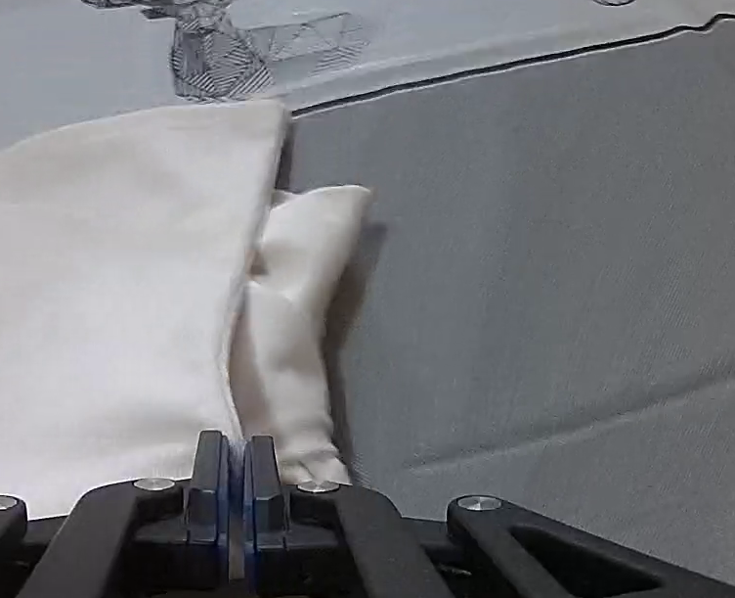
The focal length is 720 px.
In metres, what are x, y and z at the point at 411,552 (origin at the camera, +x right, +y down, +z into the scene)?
(0.006, 0.030, 0.083)

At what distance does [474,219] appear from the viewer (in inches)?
12.53

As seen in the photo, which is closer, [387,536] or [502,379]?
[387,536]

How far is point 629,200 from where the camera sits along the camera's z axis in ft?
1.034

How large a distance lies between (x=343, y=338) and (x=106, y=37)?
0.287 metres

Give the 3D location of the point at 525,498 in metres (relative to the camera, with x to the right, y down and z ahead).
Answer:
(0.056, 0.069, 0.246)

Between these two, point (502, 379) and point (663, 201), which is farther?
point (663, 201)

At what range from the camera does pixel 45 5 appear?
48.1cm

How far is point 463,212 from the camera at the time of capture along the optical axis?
1.053 feet

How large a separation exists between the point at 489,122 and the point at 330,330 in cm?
13.6

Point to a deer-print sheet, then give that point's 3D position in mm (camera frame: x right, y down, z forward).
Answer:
[245,15], at (-72, -178, 431)

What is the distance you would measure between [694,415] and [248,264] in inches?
7.14

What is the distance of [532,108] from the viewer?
1.164 ft

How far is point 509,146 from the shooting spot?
34.1cm

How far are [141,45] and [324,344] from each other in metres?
0.255

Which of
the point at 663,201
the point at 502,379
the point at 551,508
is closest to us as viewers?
the point at 551,508

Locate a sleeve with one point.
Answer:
(305,308)

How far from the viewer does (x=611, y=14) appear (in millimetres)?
393

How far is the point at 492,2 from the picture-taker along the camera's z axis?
0.409 metres
